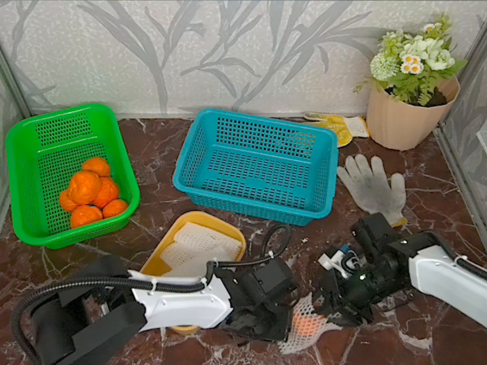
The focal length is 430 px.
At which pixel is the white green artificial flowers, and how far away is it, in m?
(416, 67), 0.883 m
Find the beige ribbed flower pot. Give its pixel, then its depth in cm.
(395, 123), 107.5 cm
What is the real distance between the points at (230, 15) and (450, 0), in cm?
51.0
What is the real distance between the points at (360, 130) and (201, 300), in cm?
77.9
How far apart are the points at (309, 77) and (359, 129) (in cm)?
19.6
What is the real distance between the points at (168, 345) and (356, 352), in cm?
36.4
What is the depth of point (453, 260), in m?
0.59
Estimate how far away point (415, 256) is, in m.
0.62
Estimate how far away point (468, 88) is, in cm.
114.7
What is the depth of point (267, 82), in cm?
118.6
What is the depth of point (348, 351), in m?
0.83
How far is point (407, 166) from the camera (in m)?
1.12
